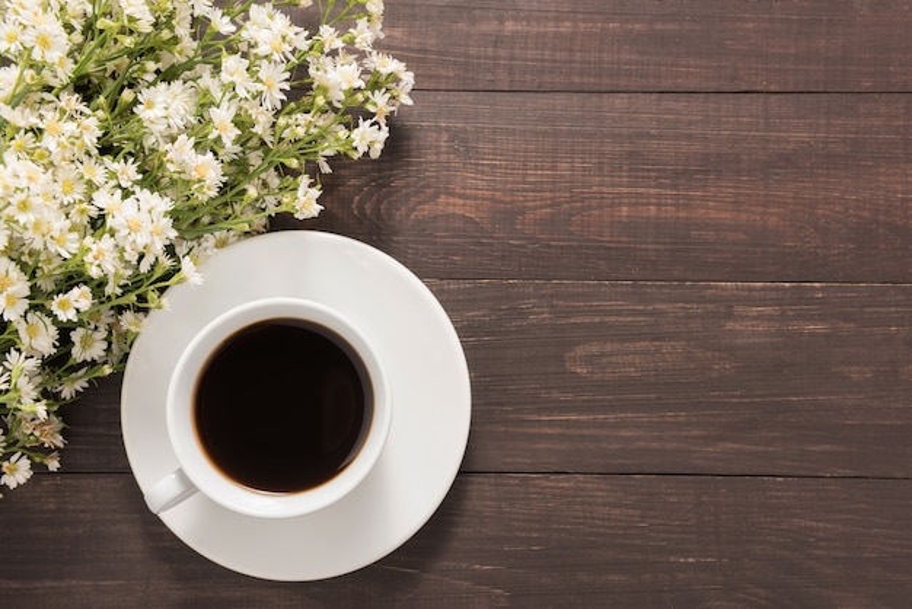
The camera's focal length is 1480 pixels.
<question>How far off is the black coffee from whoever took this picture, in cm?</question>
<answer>about 63.0 cm</answer>
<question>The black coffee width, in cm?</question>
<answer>about 7.3 cm</answer>
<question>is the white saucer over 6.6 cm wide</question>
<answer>yes</answer>
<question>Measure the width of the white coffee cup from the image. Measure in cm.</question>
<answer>about 8.7 cm</answer>
